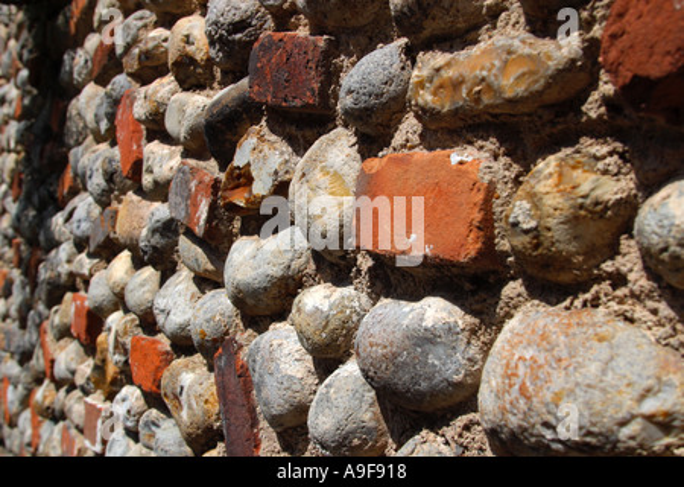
Out of point x=636, y=393 and point x=456, y=162, closest to the camera is point x=636, y=393.
In camera coordinates, the red brick near x=441, y=207 has a depth of 71.1 cm.
The z-distance from the camera to point x=447, y=87 is 71.9 cm.
The distance between the lens and point x=516, y=414 is 63.9 cm.
The segment joining the red brick near x=441, y=207 and point x=447, y=87 has a length of 9.1 cm.
